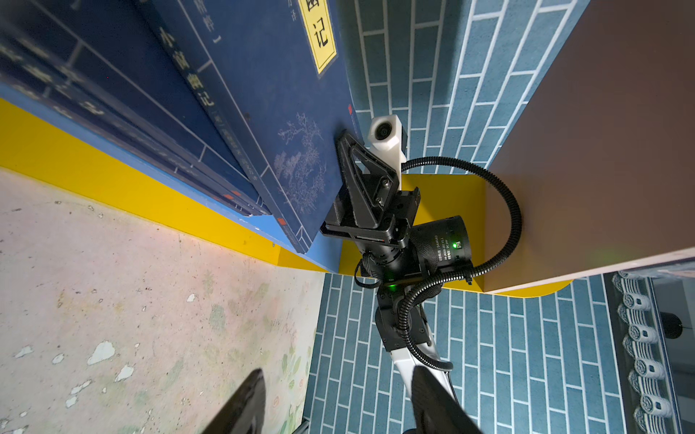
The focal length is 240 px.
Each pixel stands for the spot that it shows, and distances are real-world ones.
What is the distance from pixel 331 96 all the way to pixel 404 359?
252mm

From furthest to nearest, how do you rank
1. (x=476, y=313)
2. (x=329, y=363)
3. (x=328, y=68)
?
(x=329, y=363), (x=476, y=313), (x=328, y=68)

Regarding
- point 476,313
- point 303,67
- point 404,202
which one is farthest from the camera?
point 476,313

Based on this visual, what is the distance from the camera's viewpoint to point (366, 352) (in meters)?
0.80

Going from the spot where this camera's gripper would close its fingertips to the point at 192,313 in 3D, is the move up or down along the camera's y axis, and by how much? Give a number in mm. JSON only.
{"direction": "down", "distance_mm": 44}

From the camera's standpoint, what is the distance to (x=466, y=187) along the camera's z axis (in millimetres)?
442

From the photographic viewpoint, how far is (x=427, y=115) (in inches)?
20.85

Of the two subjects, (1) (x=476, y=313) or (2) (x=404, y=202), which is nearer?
(2) (x=404, y=202)

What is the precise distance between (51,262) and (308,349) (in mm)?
648

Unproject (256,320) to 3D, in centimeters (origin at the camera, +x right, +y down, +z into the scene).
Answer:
(-15.7, 15.0, 46.7)

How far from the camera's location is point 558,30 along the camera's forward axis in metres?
0.35

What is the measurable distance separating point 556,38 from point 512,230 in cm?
30.2

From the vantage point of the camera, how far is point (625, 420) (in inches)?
23.82

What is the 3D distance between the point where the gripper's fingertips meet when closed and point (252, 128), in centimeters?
11.3

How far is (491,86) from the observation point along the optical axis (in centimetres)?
44.6

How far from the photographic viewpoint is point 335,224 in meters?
0.23

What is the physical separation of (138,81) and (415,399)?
145 millimetres

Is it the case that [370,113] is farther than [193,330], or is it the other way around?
[370,113]

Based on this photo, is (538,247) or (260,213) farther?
(538,247)

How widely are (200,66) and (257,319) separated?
44.3cm

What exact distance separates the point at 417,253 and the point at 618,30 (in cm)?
20.8

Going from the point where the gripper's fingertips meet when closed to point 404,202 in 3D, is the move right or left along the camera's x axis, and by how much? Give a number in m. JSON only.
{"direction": "right", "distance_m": 0.061}

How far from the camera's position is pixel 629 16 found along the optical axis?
0.530 feet

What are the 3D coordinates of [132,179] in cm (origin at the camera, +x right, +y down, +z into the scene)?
(-19.9, -5.2, 23.6)

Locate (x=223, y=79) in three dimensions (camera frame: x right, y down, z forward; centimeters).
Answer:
(-4.9, -6.2, 10.3)

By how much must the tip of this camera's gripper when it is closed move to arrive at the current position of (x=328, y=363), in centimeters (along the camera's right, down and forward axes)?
(-3.0, 34.6, 72.9)

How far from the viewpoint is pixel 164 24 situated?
83 millimetres
